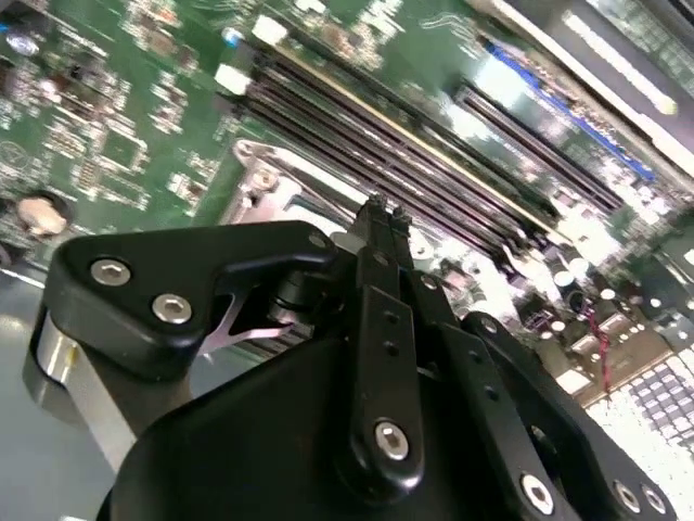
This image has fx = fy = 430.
Question: does the spot at pixel (x=361, y=369) sit further than 0.1 m away from the lens
True or false?
Answer: false

Question: Need depth of the spot at pixel (x=130, y=347) from the camera.
Answer: approx. 0.068 m

Question: depth of the spot at pixel (x=137, y=310)
Answer: approx. 0.069 m

Question: Between the spot at pixel (x=460, y=20) and the spot at pixel (x=572, y=421), which is further from where the shot was taken?
Answer: the spot at pixel (x=460, y=20)

Question: What's the camera's distance to the spot at pixel (x=77, y=29)?
Answer: approx. 0.156 m

Question: What's the 3D distance the spot at pixel (x=137, y=310) to the spot at pixel (x=130, y=347)?
Answer: approx. 0.006 m

Question: how far the spot at pixel (x=361, y=369) from the spot at pixel (x=460, y=20)
Answer: approx. 0.135 m

